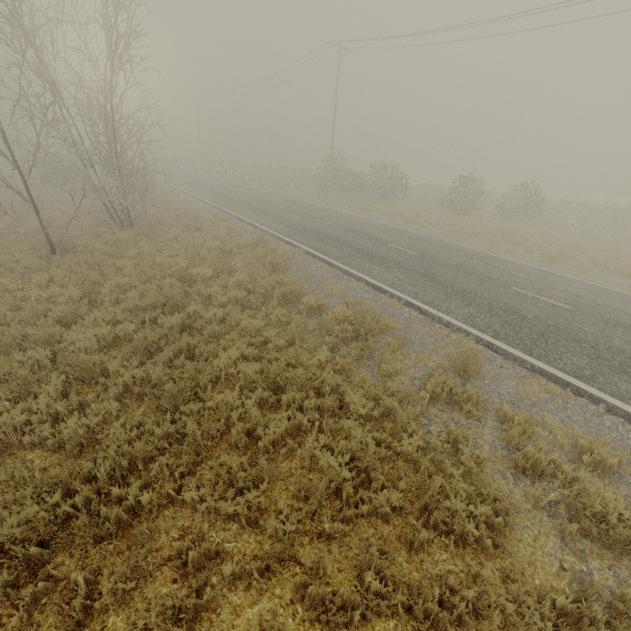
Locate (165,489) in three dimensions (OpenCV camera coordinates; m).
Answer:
(-2.05, 2.37, 4.29)

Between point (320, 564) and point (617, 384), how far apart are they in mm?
6934

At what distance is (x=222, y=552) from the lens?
12.4ft

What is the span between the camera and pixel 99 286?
9.78 m

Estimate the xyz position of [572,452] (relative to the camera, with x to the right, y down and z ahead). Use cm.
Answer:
(424, 225, 520)

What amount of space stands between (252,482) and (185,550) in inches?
45.0

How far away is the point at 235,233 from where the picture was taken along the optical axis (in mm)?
16625

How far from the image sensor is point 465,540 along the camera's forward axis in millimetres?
4098

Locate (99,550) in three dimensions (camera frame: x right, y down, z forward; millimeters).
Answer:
(-2555, 2776, 3725)

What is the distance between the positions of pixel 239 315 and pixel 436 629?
6.96 meters

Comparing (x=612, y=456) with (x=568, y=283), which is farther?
(x=568, y=283)

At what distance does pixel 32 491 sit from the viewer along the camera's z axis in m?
4.07

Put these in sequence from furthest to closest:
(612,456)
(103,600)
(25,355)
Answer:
1. (25,355)
2. (612,456)
3. (103,600)

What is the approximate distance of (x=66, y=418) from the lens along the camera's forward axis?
5.08m

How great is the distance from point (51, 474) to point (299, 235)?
44.7ft

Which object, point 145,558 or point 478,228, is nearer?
point 145,558

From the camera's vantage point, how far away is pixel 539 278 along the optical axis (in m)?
11.7

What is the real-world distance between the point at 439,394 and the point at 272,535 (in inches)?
147

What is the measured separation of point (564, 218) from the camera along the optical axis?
2231 cm

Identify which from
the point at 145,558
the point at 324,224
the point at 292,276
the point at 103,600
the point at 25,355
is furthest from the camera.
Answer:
the point at 324,224

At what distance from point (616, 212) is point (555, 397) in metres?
23.4

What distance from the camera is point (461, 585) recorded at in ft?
12.2

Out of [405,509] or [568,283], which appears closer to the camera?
[405,509]
